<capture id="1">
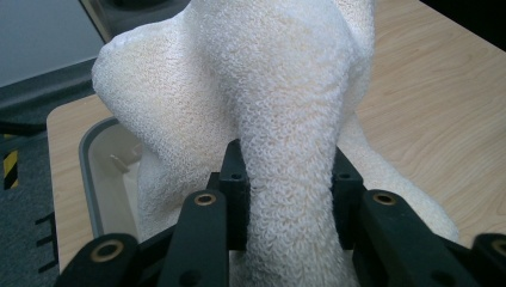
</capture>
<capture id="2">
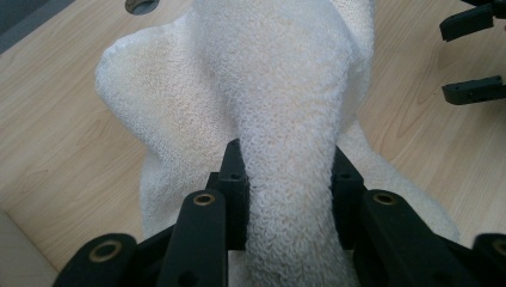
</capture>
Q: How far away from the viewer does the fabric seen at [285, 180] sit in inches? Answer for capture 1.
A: 3.1 inches
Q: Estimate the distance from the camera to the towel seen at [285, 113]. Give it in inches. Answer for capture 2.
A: 3.3 inches
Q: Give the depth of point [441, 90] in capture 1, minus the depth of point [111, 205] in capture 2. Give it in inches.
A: 7.3 inches
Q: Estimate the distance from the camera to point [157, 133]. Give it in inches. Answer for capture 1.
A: 4.6 inches
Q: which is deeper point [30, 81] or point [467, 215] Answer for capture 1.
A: point [30, 81]
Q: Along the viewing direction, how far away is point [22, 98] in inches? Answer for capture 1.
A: 49.0 inches
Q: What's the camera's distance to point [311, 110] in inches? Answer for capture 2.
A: 3.2 inches
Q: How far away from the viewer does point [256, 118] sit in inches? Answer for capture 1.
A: 3.4 inches
